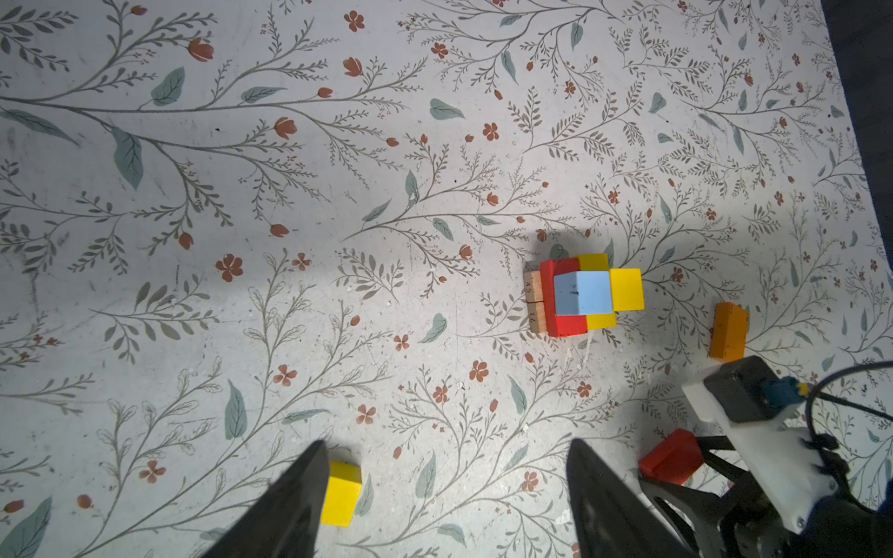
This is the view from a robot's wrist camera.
The orange brick at pixel (733, 318) sits 38.5cm from the gripper's fingertips.
Measured from the fingertips in the gripper frame, the yellow cube at pixel (345, 475) lies 6.5cm to the left, 11.2cm down and 7.0cm forward.
The horizontal offset in the image from the tool tip to the light-blue cube at pixel (581, 287) is 10.0cm to the right.
The yellow brick at pixel (628, 293) lies to the gripper's right.
